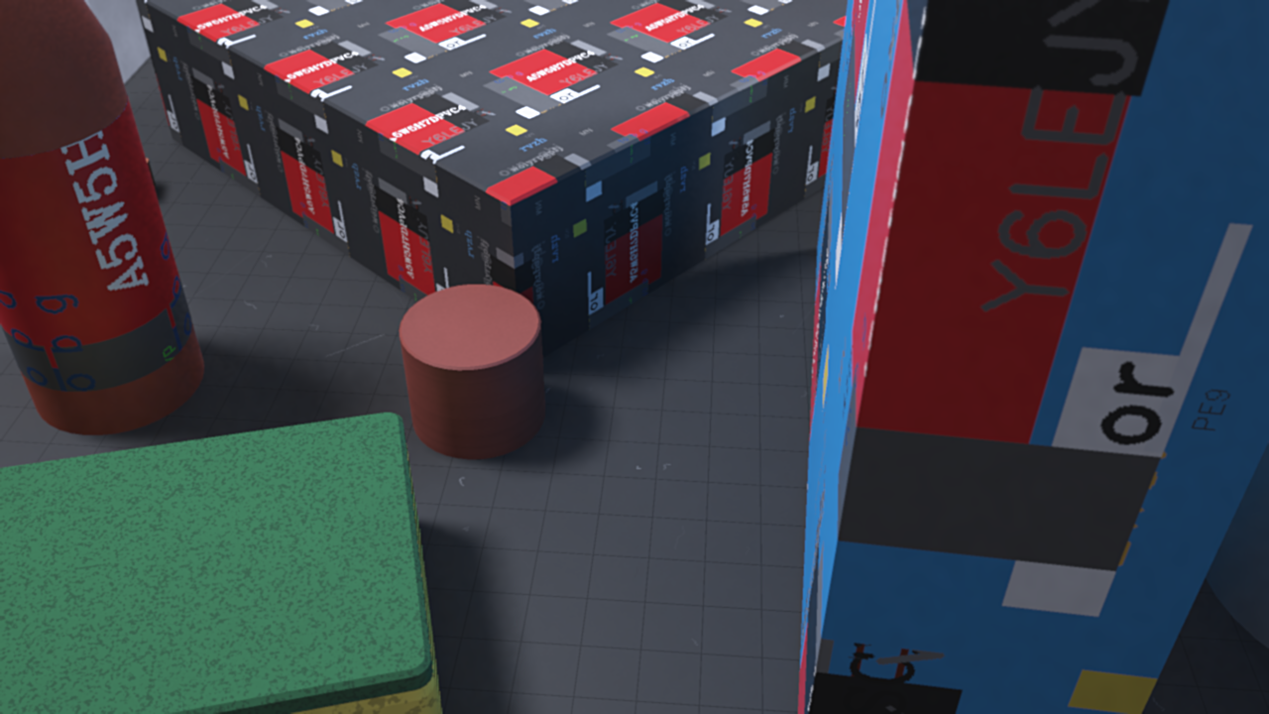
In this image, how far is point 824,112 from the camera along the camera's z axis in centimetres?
38.4

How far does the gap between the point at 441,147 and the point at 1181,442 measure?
21.0cm

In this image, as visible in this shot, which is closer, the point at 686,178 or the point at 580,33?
the point at 686,178

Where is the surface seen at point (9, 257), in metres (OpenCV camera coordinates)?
(-0.144, -0.023, 0.272)

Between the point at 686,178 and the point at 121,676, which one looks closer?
the point at 121,676

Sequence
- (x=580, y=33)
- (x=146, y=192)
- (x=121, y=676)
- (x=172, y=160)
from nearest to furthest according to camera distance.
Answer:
1. (x=121, y=676)
2. (x=146, y=192)
3. (x=580, y=33)
4. (x=172, y=160)

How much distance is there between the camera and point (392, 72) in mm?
350

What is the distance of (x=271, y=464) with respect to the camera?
0.816 ft

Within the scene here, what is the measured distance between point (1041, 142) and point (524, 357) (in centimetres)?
17.1

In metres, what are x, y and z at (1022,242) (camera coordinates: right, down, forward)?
(0.048, -0.014, 0.145)

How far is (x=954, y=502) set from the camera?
17.3 cm

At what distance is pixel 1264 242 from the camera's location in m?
0.14

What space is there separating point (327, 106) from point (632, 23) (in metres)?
0.10

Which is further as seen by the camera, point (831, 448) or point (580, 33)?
point (580, 33)

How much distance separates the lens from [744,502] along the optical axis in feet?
0.95

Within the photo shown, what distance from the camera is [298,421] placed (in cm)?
31.1

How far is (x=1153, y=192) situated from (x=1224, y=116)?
0.01 meters

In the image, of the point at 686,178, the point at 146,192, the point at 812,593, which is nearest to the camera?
the point at 812,593

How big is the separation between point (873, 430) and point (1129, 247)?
4.3 centimetres

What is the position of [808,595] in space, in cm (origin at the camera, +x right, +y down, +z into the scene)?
(3.6, 4.9, 24.4)

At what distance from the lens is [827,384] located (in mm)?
249

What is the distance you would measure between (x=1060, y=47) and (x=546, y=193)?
0.19 m

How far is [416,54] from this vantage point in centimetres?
36.0
